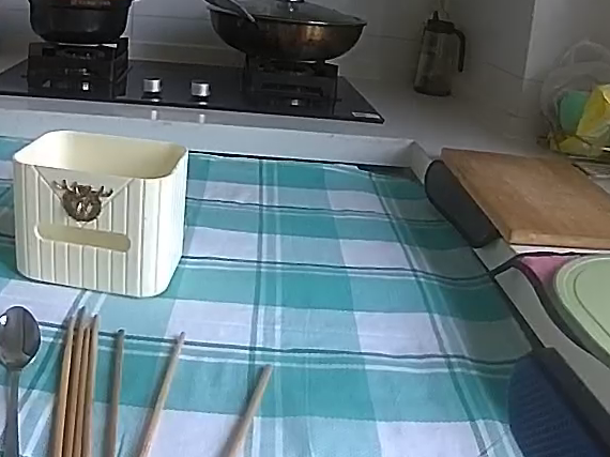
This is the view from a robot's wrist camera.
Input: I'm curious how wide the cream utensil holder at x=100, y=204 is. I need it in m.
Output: 0.168 metres
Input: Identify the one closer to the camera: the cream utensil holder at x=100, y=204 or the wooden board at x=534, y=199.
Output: the cream utensil holder
